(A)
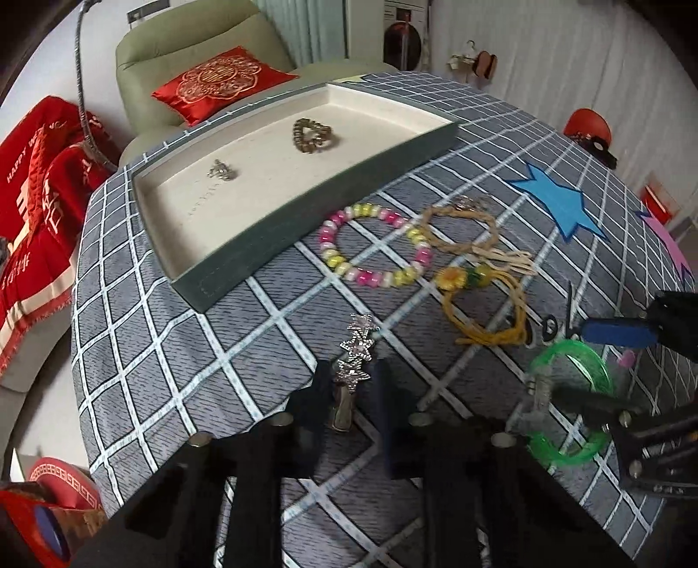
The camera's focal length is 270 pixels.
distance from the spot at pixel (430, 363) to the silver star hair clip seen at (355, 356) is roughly 3.9 centimeters
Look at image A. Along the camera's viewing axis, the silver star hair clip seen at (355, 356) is 13.2 centimeters out.
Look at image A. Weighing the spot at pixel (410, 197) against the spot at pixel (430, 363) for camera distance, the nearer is the spot at pixel (430, 363).
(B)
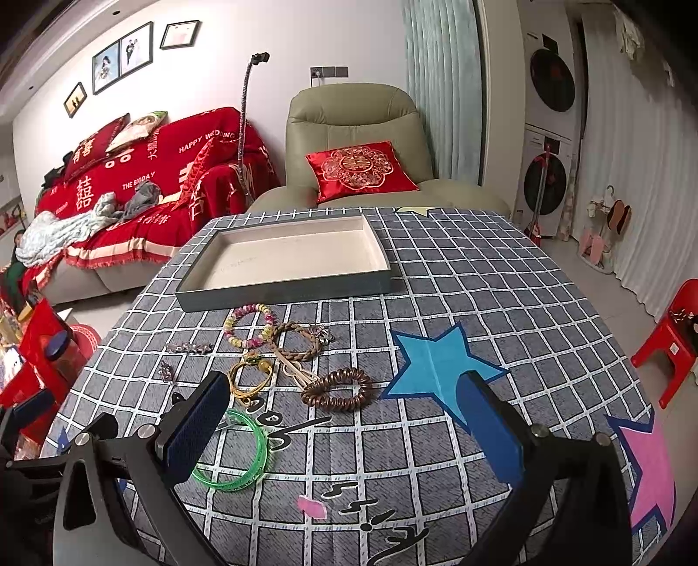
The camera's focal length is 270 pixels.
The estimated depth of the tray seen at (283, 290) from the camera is 32.7 centimeters.
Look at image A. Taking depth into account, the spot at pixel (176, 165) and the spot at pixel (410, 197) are 25.9 centimeters apart.
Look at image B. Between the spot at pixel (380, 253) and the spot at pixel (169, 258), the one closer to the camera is the spot at pixel (380, 253).
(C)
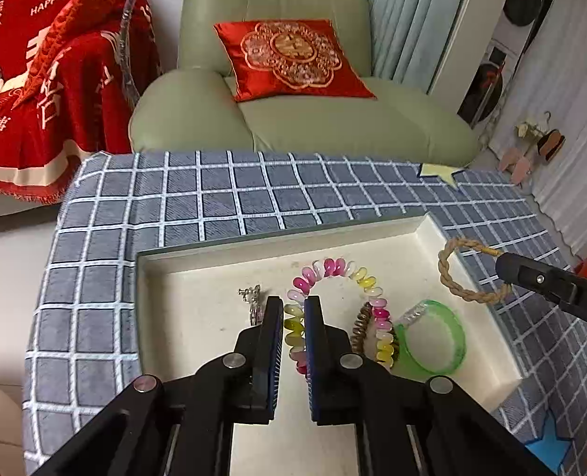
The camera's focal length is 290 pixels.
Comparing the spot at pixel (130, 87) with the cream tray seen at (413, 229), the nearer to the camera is the cream tray seen at (413, 229).
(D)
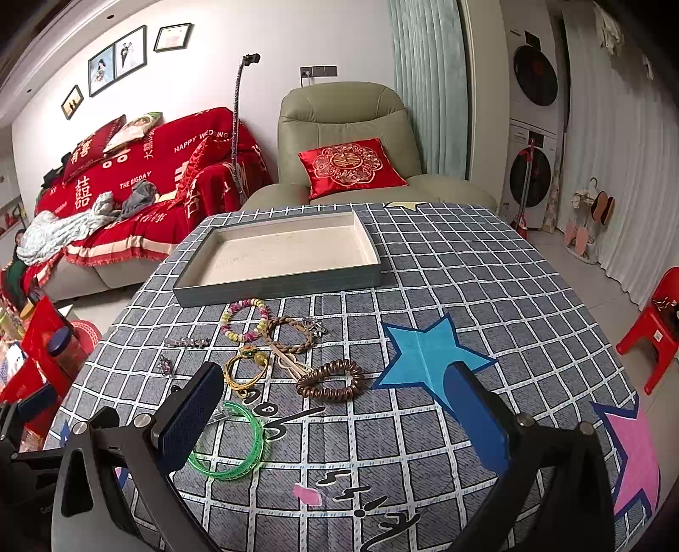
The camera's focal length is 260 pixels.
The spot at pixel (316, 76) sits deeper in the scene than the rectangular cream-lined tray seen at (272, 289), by 105.4 centimeters.
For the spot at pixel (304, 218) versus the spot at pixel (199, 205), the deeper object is the spot at pixel (199, 205).
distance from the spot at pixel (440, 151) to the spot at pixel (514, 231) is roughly 94.5 centimeters
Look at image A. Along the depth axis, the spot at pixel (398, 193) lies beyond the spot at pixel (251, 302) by 4.8 centimeters.
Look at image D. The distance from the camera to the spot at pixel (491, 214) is 54.9 centimeters.
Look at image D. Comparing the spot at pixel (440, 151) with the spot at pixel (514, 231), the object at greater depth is the spot at pixel (440, 151).
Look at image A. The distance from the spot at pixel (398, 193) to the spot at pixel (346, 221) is 5.4 centimeters.
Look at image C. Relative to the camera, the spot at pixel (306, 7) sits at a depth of 83.9 centimeters.
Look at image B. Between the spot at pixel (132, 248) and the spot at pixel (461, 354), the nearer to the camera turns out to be the spot at pixel (461, 354).
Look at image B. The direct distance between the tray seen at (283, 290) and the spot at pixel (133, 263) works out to 122.9 centimeters.
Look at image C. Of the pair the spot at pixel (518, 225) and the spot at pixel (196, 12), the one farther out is the spot at pixel (196, 12).
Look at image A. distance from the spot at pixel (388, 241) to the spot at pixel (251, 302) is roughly 9.5 centimeters
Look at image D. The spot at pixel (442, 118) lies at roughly 103.9 centimeters from the camera.
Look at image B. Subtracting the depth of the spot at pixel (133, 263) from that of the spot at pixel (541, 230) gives 60.7 centimeters.
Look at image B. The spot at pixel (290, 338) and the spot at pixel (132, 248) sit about 120.4 centimeters from each other.
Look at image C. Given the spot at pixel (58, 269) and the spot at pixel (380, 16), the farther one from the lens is the spot at pixel (380, 16).
